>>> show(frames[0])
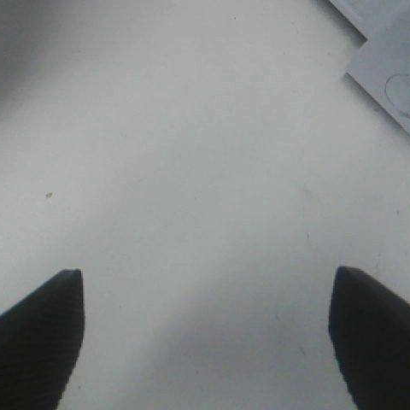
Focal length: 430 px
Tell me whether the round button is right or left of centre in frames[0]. right
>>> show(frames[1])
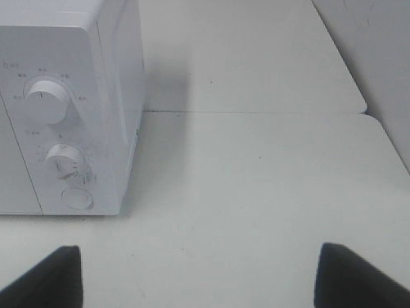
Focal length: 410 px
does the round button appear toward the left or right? left
